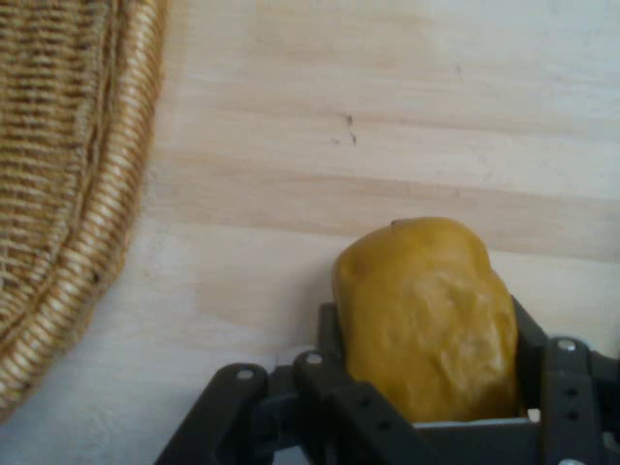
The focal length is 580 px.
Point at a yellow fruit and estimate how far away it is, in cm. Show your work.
Position in the image: (427, 312)
Edge pixels: (342, 327), (514, 313)
Size in pixels = √((514 − 342)² + (327 − 313)²) = 173 px
True size ≈ 4.4 cm
Depth = focal length × true size ÷ size in pixels = 580 × 4.4 ÷ 173 = 14.8 cm
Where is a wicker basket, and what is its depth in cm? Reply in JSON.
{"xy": [80, 60], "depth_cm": 23.2}
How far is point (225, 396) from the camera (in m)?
0.124
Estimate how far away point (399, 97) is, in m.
0.232
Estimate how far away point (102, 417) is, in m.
0.216
